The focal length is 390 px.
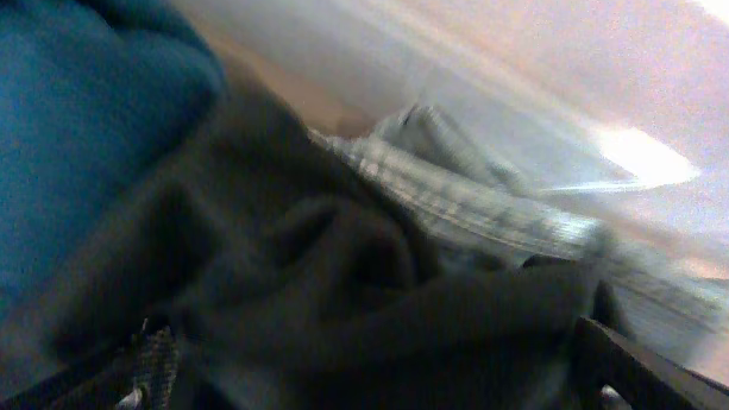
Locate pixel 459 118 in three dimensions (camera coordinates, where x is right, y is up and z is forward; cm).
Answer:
(4.2, 3.8, 17.1)

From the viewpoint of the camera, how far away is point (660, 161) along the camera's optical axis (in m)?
0.181

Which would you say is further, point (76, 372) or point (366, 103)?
point (366, 103)

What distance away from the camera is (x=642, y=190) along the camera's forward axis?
7.17 inches

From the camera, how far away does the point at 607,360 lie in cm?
7.6

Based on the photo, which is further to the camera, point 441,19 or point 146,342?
point 441,19

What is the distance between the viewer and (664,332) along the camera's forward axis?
7.35 inches

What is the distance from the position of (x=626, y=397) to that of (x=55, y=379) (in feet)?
0.327

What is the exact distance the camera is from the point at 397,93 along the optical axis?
0.168 meters

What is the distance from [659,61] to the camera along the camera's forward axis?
6.95 inches

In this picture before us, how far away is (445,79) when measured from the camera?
0.554ft

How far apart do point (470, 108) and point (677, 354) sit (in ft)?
0.516

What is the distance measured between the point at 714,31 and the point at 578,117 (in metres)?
0.073

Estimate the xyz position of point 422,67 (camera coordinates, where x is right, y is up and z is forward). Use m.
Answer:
(0.025, 0.060, 0.167)

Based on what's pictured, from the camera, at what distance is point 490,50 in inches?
6.66

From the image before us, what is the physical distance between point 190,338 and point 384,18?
14.2cm

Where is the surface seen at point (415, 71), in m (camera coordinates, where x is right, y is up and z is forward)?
(0.022, 0.058, 0.167)

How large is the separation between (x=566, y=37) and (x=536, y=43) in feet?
0.046

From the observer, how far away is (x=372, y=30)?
0.537 feet

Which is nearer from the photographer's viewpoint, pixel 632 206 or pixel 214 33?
pixel 214 33

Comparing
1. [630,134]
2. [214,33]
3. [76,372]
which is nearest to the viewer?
[76,372]

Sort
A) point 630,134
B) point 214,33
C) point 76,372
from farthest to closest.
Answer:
point 630,134
point 214,33
point 76,372

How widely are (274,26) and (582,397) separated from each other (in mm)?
164
